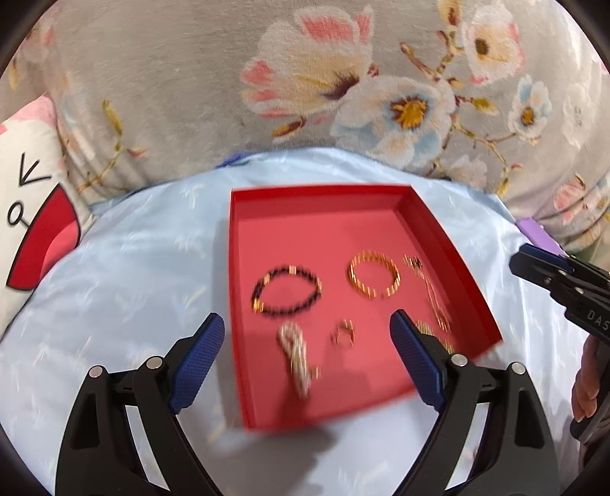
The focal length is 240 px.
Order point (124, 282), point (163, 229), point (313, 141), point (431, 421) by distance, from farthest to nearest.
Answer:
point (313, 141) > point (163, 229) > point (124, 282) > point (431, 421)

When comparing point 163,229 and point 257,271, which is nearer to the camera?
point 257,271

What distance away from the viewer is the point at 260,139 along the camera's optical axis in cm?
33.5

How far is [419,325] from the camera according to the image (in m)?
0.21

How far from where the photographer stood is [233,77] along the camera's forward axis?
244 millimetres

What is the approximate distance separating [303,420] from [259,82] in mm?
382

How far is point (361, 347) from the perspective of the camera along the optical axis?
0.654 ft

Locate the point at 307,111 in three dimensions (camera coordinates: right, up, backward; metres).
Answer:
(0.004, 0.199, -0.304)

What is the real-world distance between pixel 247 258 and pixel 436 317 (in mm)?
223

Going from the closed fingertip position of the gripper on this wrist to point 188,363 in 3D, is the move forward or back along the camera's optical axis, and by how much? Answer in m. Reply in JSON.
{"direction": "back", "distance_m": 0.058}

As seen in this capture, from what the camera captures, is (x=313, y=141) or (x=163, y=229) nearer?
(x=163, y=229)

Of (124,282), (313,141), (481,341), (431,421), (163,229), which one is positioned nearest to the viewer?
(431,421)

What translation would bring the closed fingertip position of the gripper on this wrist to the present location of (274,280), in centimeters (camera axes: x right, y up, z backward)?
(-3.1, 0.1, -10.7)

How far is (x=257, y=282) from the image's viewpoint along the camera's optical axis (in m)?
0.23

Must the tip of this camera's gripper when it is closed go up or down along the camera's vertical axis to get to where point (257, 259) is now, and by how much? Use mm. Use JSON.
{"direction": "up", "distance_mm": 22}

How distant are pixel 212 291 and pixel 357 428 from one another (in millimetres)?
195

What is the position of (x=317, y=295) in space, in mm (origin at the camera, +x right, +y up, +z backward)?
(12, -47, -229)

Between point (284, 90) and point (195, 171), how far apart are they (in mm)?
200

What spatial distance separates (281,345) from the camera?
191mm

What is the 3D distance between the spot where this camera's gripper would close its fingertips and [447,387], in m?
0.09

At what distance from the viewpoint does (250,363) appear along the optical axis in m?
0.18

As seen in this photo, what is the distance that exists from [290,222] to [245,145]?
0.16 metres

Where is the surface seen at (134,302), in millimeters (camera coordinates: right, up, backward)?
(-192, -62, -208)

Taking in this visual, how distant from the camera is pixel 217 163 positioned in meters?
0.36

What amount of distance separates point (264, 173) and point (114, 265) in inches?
10.03

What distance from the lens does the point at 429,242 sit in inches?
10.76

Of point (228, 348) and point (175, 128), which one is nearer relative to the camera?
point (228, 348)
